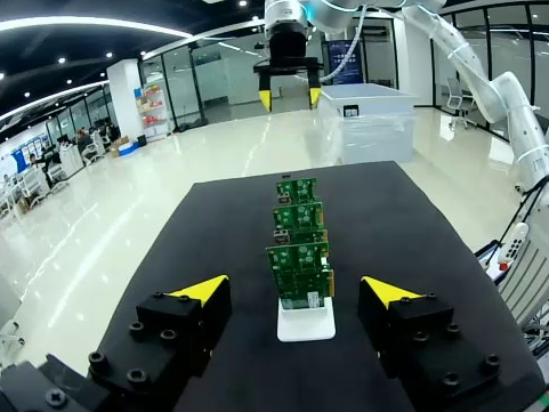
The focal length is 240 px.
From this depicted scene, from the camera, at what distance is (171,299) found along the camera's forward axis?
78 mm

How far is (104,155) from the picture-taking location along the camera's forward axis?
18.521 feet

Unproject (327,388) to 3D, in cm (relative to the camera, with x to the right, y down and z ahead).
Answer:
(5.5, 22.4, 22.5)

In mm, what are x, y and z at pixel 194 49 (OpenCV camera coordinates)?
(-1966, -3547, 4496)

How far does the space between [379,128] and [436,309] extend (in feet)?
8.145

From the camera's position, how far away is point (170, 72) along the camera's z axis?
4.717 metres

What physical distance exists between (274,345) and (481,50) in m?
5.223

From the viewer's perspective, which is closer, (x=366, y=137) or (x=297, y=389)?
(x=297, y=389)

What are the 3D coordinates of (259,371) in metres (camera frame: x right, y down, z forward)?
(-0.026, 0.217, 0.261)

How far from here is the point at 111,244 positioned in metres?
1.996

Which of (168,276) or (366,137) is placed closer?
(168,276)

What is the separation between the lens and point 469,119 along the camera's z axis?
12.217 feet

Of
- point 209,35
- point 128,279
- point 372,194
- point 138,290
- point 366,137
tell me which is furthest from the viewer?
point 209,35

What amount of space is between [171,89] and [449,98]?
653.7 centimetres

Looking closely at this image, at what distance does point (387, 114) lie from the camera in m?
2.107

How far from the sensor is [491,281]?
0.875ft

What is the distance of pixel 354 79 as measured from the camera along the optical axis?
4.289 metres

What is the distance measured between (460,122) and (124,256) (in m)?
6.000

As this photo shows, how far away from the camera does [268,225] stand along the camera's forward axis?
54.4 centimetres

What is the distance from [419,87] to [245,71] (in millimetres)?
4002

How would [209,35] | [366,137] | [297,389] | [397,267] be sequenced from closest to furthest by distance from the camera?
[297,389] → [397,267] → [366,137] → [209,35]

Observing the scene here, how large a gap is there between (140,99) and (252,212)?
580.0 cm

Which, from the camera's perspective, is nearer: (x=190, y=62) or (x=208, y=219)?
(x=208, y=219)
